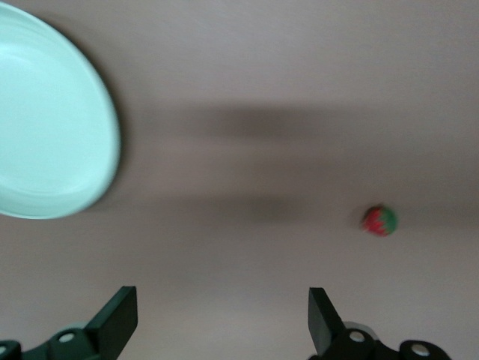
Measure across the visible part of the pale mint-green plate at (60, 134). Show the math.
Physical span ≈ 17.6 cm
Edges: (59, 34), (59, 216)
Span in the image = 216 - 34 = 182 px
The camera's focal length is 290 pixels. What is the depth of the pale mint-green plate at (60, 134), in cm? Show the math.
Depth = focal length · physical span / span in the image = 290 · 17.6 / 182 = 28.0 cm
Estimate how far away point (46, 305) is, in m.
0.382
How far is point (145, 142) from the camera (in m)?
0.296
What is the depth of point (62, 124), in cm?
28.4
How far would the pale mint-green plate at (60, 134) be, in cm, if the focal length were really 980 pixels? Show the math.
Depth = focal length · physical span / span in the image = 980 · 17.6 / 182 = 94.8 cm
